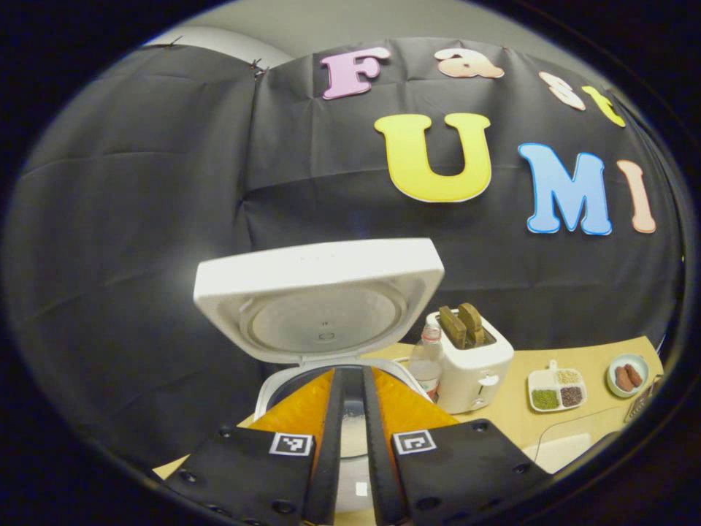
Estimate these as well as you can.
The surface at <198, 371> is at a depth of 591 mm.
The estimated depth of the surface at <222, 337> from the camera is 710 mm.
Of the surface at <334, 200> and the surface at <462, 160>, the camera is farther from the surface at <334, 200>.
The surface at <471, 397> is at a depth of 329 mm.
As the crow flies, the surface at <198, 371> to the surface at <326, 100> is 1197 mm.
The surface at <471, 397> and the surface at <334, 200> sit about 704 mm from each other.
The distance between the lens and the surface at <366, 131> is 642 mm.
